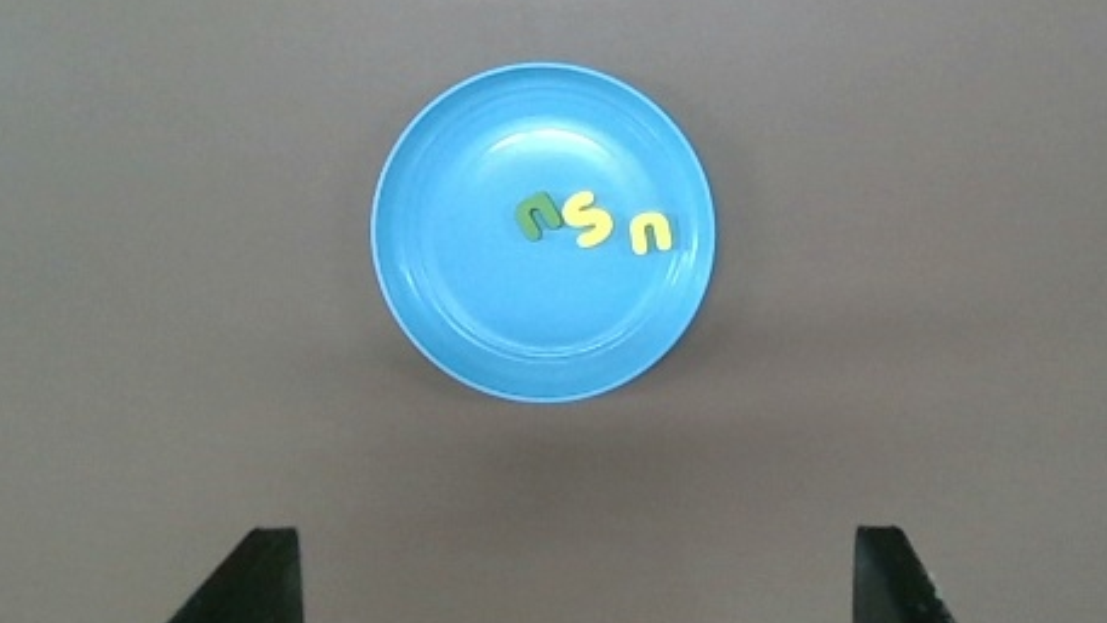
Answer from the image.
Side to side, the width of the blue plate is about 7.8 inches.
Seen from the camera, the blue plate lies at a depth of 21.9 inches.
